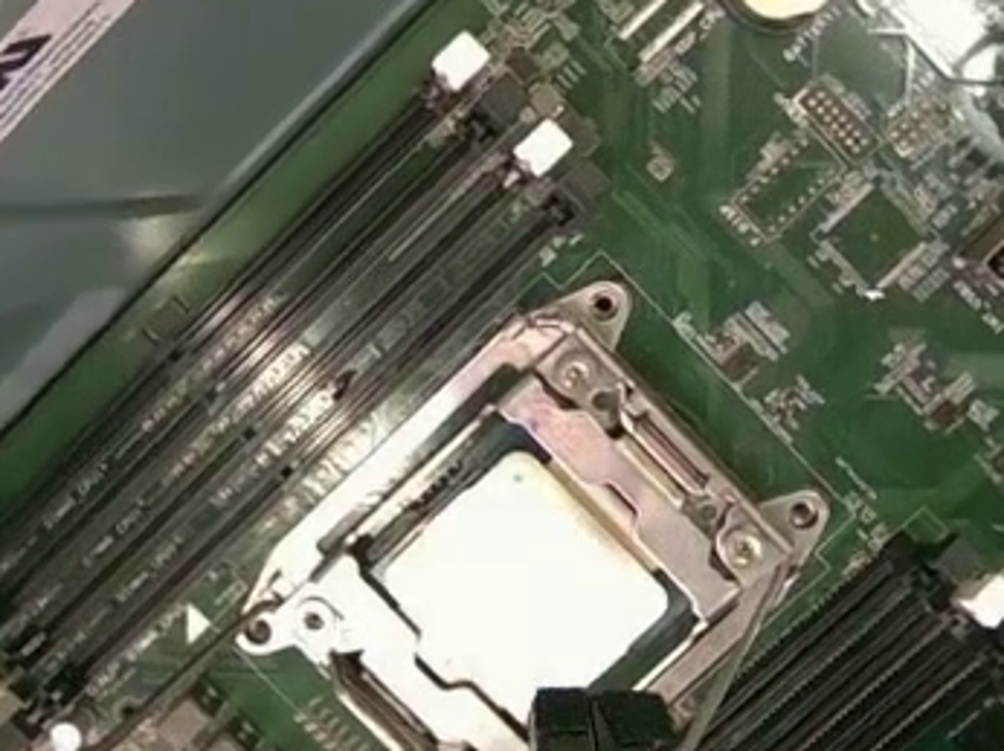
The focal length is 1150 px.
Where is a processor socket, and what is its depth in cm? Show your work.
Pixel: (538, 537)
Edge pixels: (369, 723), (681, 424)
Apparent size = sqrt((681 - 369)^2 + (723 - 424)^2) = 432 px
Physical size: about 8.5 cm
Distance from the camera = focal length * physical size / apparent size = 1150 * 8.5 / 432 = 22.6 cm
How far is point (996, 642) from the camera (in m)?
0.215
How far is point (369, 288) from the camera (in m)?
0.220
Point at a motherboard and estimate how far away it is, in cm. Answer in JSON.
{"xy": [732, 314], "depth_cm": 22.0}
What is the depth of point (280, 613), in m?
0.224
